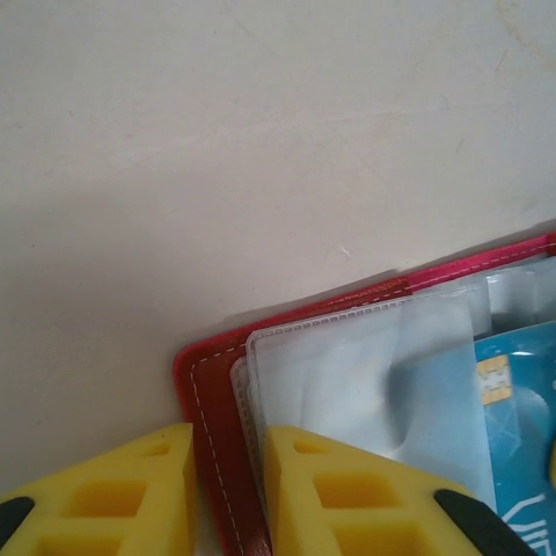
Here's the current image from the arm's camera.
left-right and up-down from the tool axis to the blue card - 2.8 inches to the right, 0.3 inches up
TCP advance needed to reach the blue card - 0.7 inches
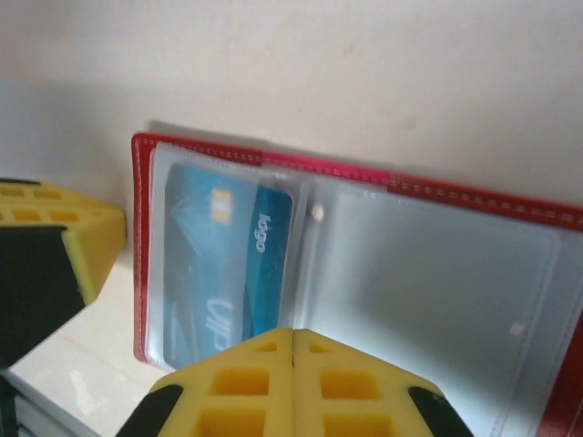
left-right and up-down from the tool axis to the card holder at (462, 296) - 1.8 inches to the right, 0.4 inches up
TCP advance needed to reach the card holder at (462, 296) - 0.4 inches
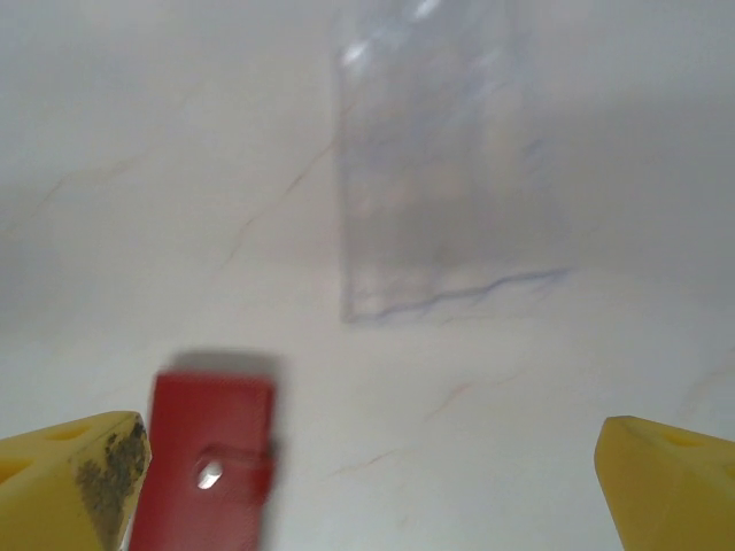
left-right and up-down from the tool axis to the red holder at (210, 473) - 3.4 inches to the left, 5.2 inches down
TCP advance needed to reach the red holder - 3.9 inches
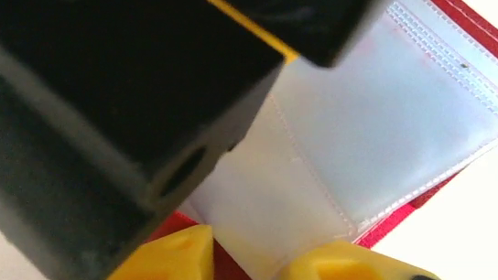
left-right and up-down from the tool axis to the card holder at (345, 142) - 1.0 inches to the right, 0.9 inches up
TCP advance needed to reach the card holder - 0.4 inches
